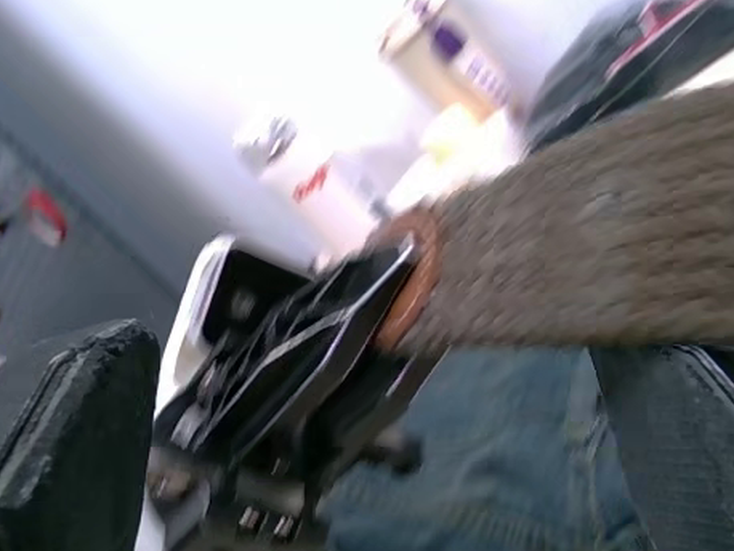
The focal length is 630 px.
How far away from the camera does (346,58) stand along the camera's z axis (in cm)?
79.8

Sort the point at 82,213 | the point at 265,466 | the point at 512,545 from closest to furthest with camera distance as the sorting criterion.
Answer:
the point at 265,466 → the point at 512,545 → the point at 82,213

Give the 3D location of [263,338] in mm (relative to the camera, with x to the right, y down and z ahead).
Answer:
(-24, 15, 145)

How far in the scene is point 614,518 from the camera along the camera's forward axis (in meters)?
0.226

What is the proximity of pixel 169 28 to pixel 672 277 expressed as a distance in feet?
3.089

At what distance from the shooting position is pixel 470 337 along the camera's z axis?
0.092 metres

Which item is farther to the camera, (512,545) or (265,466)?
(512,545)

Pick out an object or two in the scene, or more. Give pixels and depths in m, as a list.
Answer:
- woven strap (661,229): 0.070 m

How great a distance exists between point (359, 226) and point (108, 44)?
49.2cm

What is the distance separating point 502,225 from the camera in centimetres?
9.0

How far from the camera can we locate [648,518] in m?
0.083

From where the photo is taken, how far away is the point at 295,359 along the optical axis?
125mm

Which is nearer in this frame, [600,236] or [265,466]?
[600,236]

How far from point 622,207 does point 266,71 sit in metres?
0.844

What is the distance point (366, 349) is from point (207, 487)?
0.209 feet

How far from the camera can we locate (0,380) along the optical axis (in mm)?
71

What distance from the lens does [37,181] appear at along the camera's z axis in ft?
2.902

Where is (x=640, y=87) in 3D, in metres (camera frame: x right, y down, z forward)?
(0.226, -0.156, 0.540)
